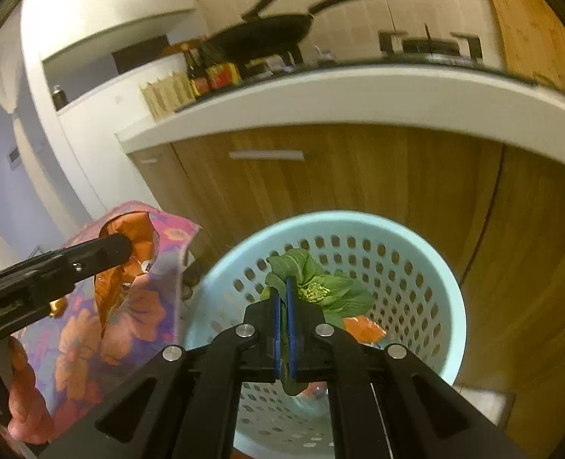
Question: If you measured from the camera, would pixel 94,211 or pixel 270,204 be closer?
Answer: pixel 270,204

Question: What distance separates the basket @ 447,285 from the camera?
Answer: 165 mm

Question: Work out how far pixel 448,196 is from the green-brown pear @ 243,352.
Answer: No green-brown pear in view, so I can't say.

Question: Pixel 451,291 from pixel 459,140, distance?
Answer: 139 mm

